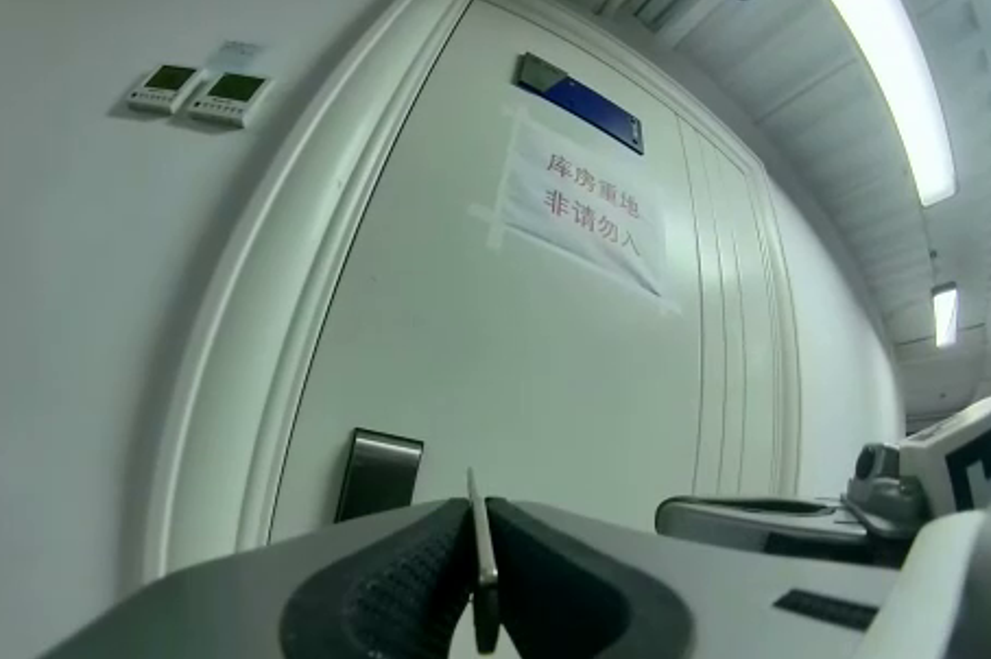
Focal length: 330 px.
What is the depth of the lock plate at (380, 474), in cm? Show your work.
Actual size ≈ 6.6 cm
Opposite edges: (345, 473), (414, 488)
Size in the image = √((414 - 345)² + (488 - 473)²) = 71 px
Distance from the camera = focal length × actual size / size in the image = 330 × 6.6 / 71 = 30.7 cm
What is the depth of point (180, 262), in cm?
26.6
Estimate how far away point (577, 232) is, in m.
0.443
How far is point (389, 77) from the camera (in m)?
0.381
